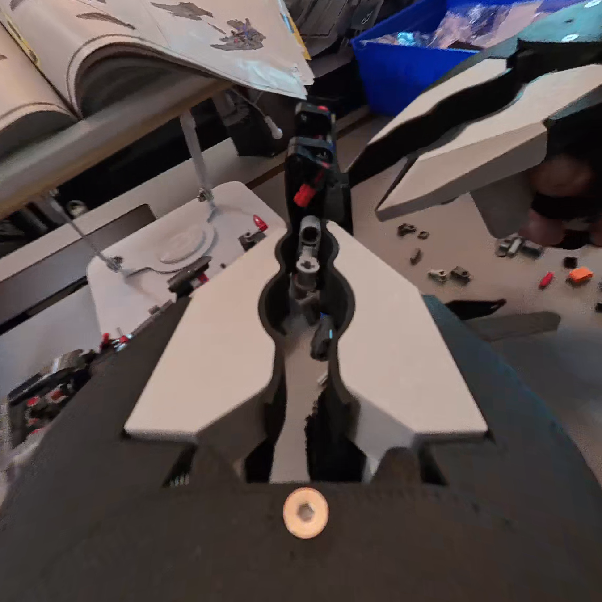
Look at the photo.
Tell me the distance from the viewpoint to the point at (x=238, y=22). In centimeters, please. 32.4 cm
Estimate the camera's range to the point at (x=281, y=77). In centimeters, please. 31.9 cm
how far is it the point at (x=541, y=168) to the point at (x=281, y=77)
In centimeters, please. 26.6 cm
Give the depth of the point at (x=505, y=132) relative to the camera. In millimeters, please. 123 mm
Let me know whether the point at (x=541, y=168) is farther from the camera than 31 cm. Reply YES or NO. NO
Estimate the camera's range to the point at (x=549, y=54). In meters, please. 0.150 m
